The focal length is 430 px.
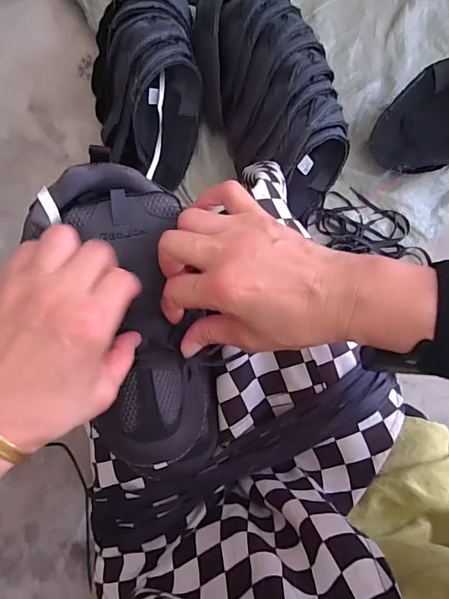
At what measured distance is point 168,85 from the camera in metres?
0.792

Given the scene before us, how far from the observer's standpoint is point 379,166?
838mm

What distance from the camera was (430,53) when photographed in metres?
0.882

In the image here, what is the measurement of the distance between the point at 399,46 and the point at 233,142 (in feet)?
1.308

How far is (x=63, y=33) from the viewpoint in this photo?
0.846 m

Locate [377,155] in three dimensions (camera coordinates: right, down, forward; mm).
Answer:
(276, -265, 812)

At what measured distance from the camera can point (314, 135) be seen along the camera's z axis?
2.288 feet

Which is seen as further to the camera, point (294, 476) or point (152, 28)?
point (152, 28)

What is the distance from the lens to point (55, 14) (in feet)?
2.784

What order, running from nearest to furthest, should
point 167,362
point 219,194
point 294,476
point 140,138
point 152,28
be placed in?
point 219,194
point 167,362
point 294,476
point 152,28
point 140,138

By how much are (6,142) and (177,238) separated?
741 mm

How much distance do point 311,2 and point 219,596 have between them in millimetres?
1019

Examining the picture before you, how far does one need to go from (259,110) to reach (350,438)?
0.586 metres

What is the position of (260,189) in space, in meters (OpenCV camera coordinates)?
(0.030, -0.097, 0.380)

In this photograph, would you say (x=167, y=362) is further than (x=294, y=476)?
No

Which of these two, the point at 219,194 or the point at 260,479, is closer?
the point at 219,194

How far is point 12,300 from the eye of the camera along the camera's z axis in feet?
0.751

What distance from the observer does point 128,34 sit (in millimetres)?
699

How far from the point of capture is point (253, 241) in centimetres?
26.9

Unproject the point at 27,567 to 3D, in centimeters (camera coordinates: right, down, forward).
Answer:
(-37.2, 50.3, 76.9)

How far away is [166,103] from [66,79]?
0.756 ft

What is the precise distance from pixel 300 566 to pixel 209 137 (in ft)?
2.445

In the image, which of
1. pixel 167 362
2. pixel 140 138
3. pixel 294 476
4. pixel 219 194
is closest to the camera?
pixel 219 194
